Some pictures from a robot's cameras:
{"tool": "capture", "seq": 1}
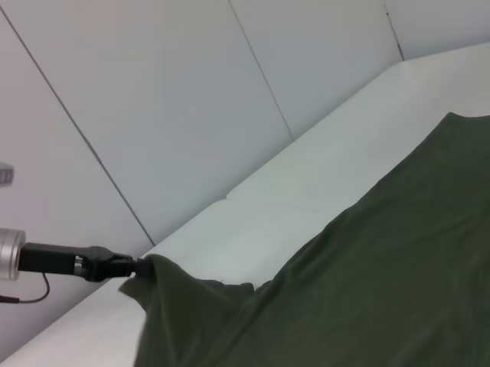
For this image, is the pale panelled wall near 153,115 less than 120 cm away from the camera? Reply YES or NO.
YES

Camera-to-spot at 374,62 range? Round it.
113 cm, roughly.

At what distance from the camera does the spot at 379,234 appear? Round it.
Close to 54 cm.

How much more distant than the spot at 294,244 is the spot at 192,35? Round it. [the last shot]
It's 27 cm deeper.

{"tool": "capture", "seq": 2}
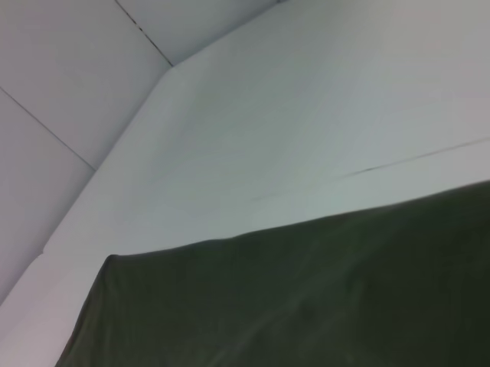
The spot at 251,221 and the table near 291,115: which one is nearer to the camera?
Should be the spot at 251,221.

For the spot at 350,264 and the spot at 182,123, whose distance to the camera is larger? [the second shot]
The more distant is the spot at 182,123.

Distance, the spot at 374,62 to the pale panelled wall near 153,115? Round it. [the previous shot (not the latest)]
~58 cm

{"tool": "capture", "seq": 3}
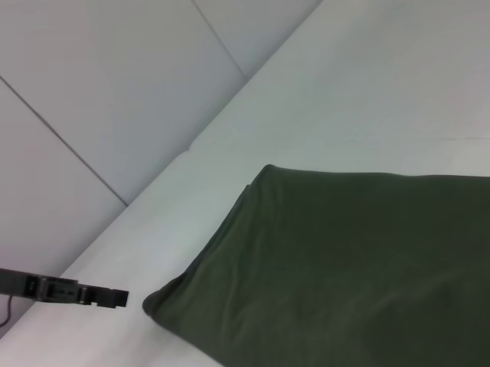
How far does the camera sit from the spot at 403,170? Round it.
Looks like 47 cm.

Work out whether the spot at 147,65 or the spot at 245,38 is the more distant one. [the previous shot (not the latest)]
Looks like the spot at 147,65.

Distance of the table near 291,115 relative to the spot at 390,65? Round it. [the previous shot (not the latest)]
They're about 14 cm apart.

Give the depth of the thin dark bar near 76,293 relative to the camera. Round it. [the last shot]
Maybe 45 cm.

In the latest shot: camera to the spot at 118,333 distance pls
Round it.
Maybe 57 cm.

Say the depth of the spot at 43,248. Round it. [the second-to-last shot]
Roughly 94 cm.

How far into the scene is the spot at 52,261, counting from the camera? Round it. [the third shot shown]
About 84 cm.

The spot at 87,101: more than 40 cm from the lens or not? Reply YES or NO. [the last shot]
YES

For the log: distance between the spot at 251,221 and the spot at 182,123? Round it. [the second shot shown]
Around 43 cm.

